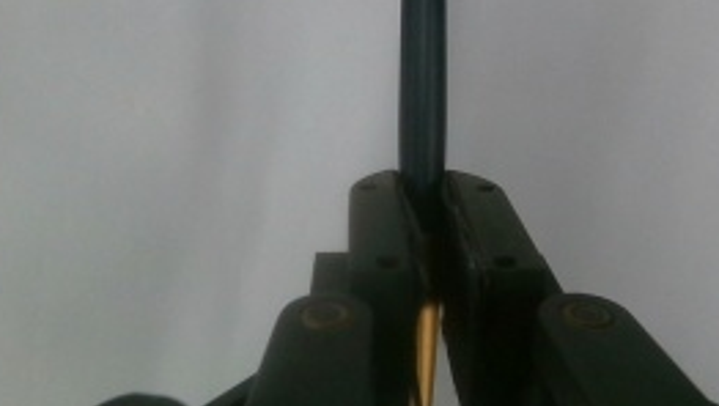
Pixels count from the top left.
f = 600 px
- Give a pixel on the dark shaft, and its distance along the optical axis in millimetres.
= [421, 20], 89 mm
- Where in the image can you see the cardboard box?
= no cardboard box visible
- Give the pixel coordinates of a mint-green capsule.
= not in view
